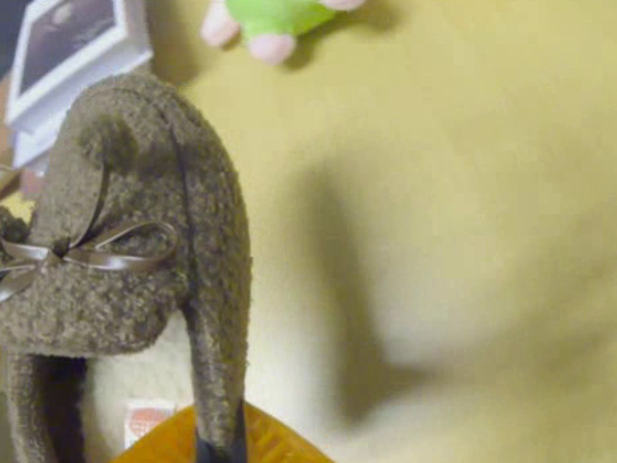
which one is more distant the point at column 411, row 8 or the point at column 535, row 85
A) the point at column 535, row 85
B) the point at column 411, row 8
B) the point at column 411, row 8
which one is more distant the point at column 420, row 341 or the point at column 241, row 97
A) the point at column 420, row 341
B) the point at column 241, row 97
B) the point at column 241, row 97
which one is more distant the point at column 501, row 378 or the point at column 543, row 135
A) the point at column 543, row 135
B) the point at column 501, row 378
A) the point at column 543, row 135
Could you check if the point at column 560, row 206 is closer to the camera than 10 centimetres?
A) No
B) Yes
A) No
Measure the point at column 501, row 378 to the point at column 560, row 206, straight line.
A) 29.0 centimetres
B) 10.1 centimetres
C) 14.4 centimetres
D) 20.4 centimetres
C) 14.4 centimetres
